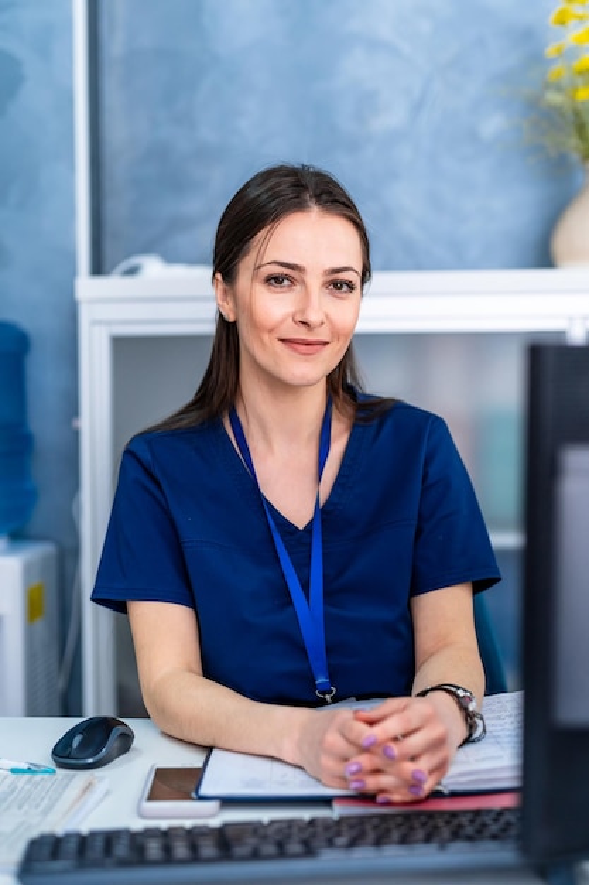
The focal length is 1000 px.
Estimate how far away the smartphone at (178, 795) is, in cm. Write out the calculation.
Opposite edges: (138, 799), (220, 803)
Real size across the line of sight ≈ 8.0 cm
Size in the image = √((220 − 138)² + (803 − 799)²) = 82 px
Depth = focal length × real size / size in the image = 1000 × 8.0 / 82 = 97.6 cm
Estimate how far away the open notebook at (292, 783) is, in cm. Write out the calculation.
Opposite edges: (205, 759), (521, 740)
Real size across the line of sight ≈ 32.2 cm
Size in the image = √((521 − 205)² + (759 − 740)²) = 317 px
Depth = focal length × real size / size in the image = 1000 × 32.2 / 317 = 101.6 cm
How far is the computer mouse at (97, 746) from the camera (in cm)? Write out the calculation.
Opposite edges: (57, 767), (126, 723)
Real size across the line of sight ≈ 9.0 cm
Size in the image = √((126 − 57)² + (767 − 723)²) = 82 px
Depth = focal length × real size / size in the image = 1000 × 9.0 / 82 = 109.8 cm
